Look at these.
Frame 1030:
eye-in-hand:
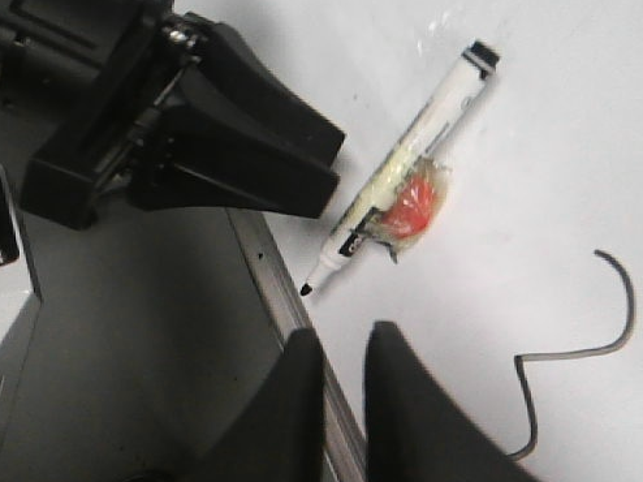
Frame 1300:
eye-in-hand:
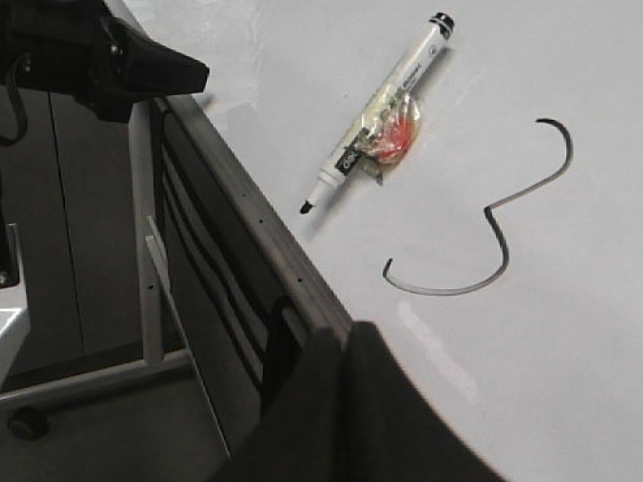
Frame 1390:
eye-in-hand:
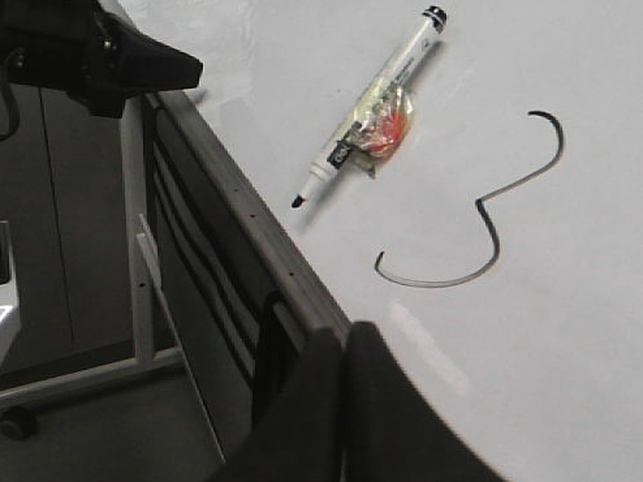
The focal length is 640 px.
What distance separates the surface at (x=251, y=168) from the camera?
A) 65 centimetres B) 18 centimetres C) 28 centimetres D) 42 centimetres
D
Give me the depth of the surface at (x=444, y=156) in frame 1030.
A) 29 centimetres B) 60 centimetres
A
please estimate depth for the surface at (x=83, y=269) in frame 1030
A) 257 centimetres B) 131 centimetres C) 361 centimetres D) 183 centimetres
B
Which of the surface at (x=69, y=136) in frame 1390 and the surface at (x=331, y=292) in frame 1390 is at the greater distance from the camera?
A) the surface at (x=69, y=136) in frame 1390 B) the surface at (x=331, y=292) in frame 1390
A
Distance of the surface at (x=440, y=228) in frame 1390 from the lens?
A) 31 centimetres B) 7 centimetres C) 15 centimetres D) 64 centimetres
A
